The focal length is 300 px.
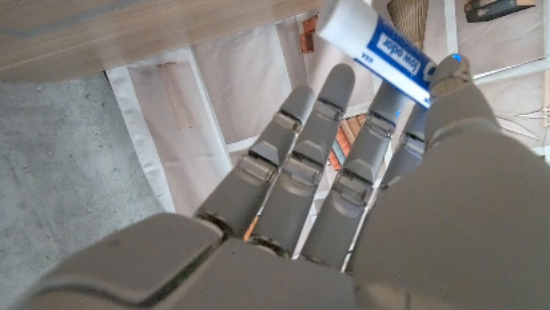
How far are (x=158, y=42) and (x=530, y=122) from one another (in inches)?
27.89

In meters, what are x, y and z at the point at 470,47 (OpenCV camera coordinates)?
(0.369, -0.190, 0.520)

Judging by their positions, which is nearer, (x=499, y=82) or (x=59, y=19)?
(x=59, y=19)

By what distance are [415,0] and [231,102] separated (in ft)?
1.35

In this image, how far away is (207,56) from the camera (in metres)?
0.68

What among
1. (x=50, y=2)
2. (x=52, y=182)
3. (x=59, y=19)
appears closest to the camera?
(x=50, y=2)

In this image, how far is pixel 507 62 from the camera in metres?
0.50

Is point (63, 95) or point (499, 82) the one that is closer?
point (499, 82)

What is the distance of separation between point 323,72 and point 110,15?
34.5cm

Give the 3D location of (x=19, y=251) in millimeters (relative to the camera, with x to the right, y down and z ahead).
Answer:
(-423, 158, 597)

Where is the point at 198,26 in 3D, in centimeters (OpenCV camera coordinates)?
(-11.6, -19.0, 54.6)

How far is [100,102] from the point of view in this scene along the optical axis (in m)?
0.82

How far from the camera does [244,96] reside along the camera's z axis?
0.68 m

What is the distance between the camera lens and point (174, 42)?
61.3cm

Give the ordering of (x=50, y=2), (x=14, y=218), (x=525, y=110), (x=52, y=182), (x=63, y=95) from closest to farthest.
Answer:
1. (x=50, y=2)
2. (x=525, y=110)
3. (x=14, y=218)
4. (x=52, y=182)
5. (x=63, y=95)

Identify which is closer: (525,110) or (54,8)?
(54,8)

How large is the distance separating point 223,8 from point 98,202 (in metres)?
0.51

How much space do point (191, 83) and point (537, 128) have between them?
716 mm

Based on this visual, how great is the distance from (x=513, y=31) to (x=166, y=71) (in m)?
0.69

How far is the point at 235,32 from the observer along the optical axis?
0.64 metres

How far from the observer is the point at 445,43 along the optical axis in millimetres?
532

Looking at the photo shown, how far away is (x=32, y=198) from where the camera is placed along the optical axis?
0.64 metres

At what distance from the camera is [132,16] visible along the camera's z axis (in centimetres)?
45.0
